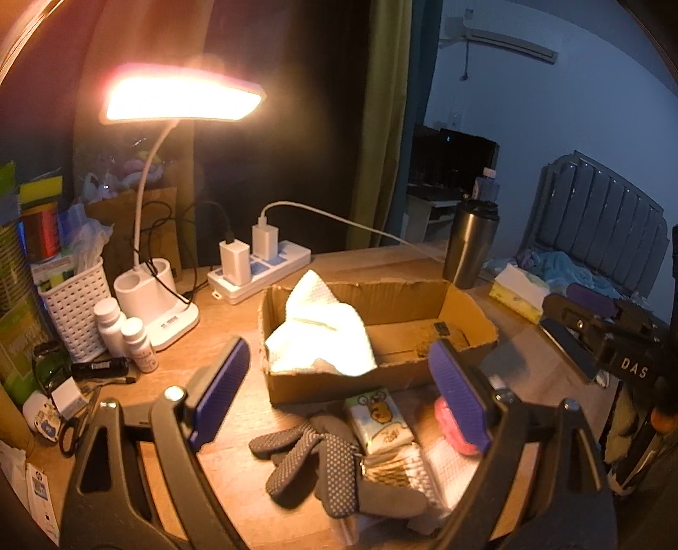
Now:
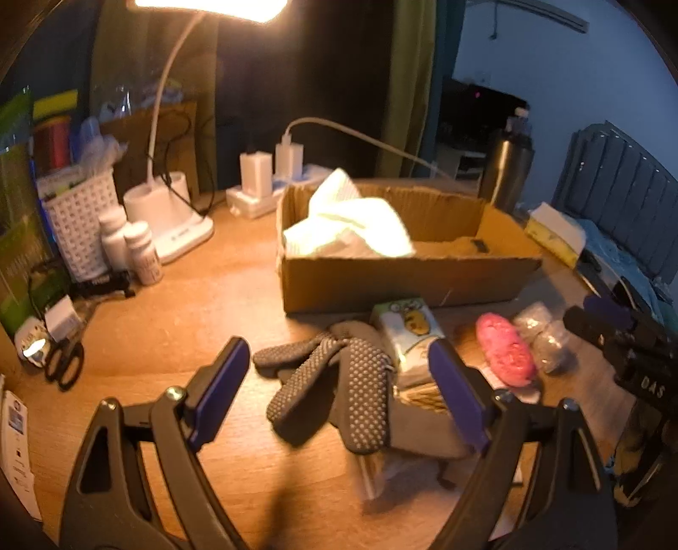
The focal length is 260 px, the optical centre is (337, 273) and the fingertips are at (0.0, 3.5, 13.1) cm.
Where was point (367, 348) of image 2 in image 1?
[339, 443]
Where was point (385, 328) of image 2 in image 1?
[355, 419]
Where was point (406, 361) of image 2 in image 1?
[372, 445]
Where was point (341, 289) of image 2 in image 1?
[317, 389]
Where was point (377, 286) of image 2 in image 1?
[347, 383]
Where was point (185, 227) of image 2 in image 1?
[173, 315]
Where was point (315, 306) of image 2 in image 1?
[296, 398]
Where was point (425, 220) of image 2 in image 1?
[392, 307]
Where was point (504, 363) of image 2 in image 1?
[457, 438]
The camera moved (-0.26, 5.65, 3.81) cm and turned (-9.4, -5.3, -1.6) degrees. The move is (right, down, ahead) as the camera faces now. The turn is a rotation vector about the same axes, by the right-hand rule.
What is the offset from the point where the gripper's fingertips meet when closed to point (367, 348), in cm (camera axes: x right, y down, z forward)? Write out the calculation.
Match in image 1: (339, 443)
Lens distortion: too large to triangulate
Depth by eye ≈ 14.5 cm
Right of the camera ≈ 1.8 cm
Down from the camera ≈ 4.4 cm
From the fingertips = (right, down, depth) - fingertips = (1.8, 4.4, 14.5) - (0.0, 3.5, 13.1) = (1.8, 0.9, 1.4) cm
Between the fingers? maybe
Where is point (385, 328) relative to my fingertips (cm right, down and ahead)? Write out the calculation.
Match in image 1: (355, 419)
Lens distortion: too large to triangulate
Depth by eye ≈ 18.6 cm
Right of the camera ≈ 3.6 cm
Down from the camera ≈ 4.1 cm
From the fingertips = (right, down, depth) - fingertips = (3.6, 4.1, 18.6) - (0.0, 3.5, 13.1) = (3.6, 0.6, 5.5) cm
Between the fingers? no
